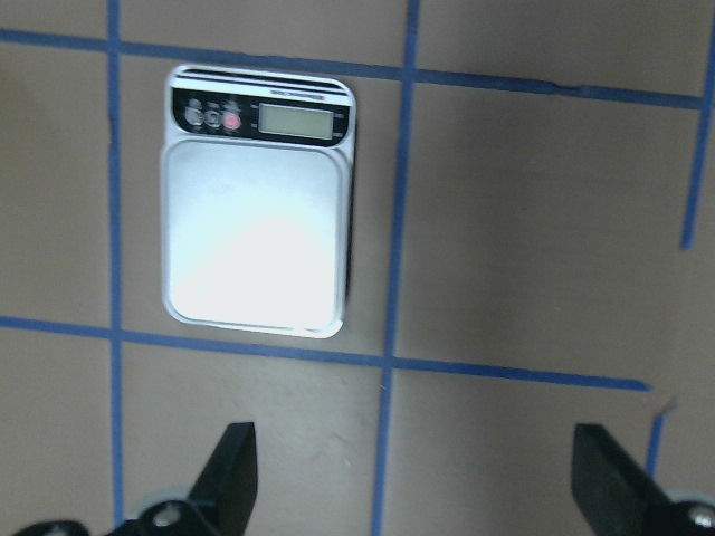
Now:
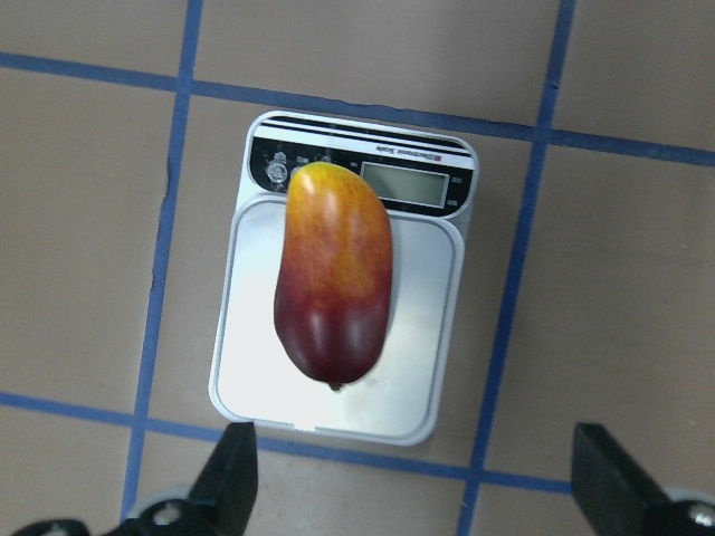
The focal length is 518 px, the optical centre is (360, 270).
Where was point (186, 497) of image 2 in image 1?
on the gripper
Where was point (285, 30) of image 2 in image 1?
out of view
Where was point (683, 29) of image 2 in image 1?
out of view
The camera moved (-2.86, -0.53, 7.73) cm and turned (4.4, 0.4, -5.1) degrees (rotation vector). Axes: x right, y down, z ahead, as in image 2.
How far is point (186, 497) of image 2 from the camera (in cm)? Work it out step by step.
Match in image 1: it moves with the camera, so can't triangulate
Depth by eye ≈ 11.4 cm
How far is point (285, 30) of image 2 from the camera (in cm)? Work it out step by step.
Match in image 1: out of view, so can't triangulate
Depth by eye ≈ 34.4 cm
